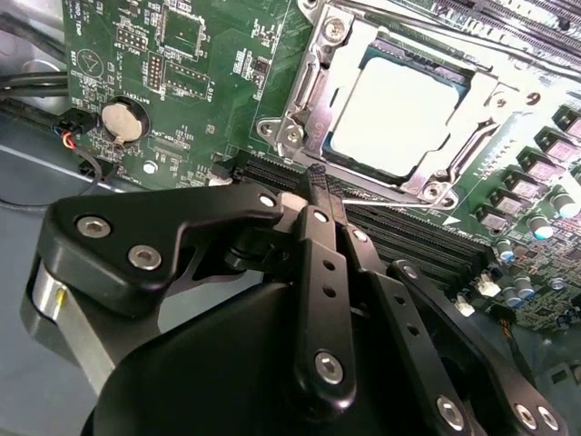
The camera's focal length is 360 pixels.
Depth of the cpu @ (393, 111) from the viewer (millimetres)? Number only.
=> 144
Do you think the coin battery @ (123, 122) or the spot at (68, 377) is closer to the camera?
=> spot at (68, 377)
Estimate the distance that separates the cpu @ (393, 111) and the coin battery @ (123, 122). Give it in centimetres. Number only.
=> 12.3
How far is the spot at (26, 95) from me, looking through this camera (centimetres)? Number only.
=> 18.7
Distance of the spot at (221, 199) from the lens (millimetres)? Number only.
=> 103
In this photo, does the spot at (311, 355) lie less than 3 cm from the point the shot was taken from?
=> Nope.
